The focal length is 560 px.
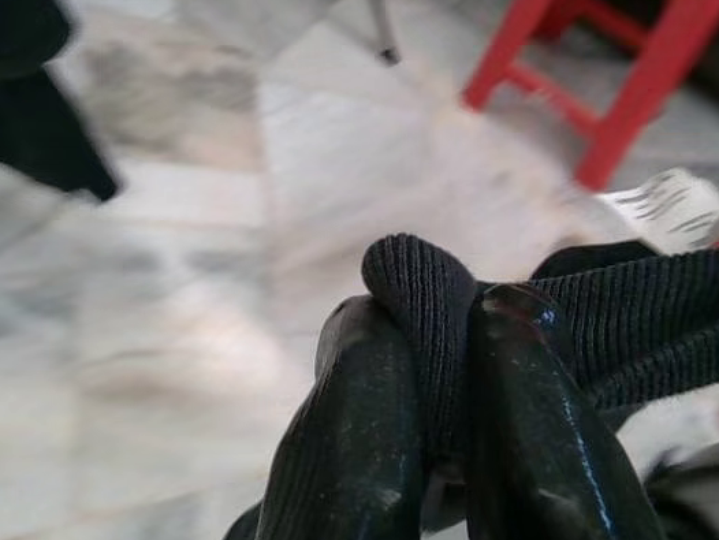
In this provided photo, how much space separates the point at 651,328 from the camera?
0.292ft

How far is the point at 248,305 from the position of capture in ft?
2.800

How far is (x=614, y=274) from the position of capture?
3.61 inches

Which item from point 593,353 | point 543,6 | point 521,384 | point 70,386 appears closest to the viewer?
point 521,384

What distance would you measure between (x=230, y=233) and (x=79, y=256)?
0.743 feet

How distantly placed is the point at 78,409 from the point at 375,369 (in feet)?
2.737

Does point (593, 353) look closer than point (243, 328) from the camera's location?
Yes

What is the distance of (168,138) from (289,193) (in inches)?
9.06

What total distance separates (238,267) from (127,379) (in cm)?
22.7

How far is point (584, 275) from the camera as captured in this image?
0.095 metres

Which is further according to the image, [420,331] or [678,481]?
[678,481]

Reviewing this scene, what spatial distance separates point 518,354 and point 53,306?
2.959 ft

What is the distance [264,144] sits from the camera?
3.264 feet

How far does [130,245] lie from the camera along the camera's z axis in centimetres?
88.1

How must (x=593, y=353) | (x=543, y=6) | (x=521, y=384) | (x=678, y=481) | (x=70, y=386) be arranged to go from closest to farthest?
(x=521, y=384), (x=593, y=353), (x=678, y=481), (x=70, y=386), (x=543, y=6)

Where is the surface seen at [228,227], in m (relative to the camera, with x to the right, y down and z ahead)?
(-0.209, -0.068, 0.909)

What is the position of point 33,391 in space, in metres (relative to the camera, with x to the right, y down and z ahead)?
(-0.454, 0.170, 0.790)

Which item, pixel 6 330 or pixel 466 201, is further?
pixel 466 201

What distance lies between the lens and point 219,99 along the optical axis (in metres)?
1.031

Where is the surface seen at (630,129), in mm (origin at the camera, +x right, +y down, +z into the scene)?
(481, -249, 955)

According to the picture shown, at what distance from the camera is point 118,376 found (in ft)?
2.628

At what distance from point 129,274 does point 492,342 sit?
2.857ft

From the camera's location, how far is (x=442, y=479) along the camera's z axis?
0.075 meters
